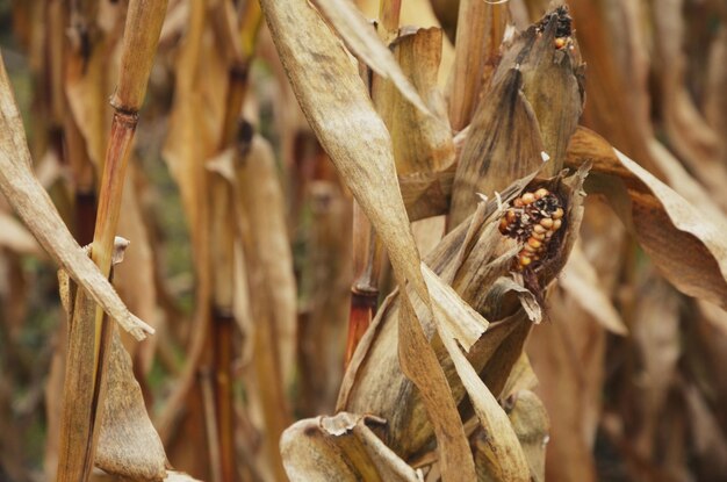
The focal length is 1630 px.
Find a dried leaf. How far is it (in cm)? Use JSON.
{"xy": [271, 246], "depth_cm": 160.4}
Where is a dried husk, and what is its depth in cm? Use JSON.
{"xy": [480, 292], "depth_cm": 95.6}
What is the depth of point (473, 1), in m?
1.015
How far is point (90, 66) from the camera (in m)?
1.444
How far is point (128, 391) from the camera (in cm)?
96.4
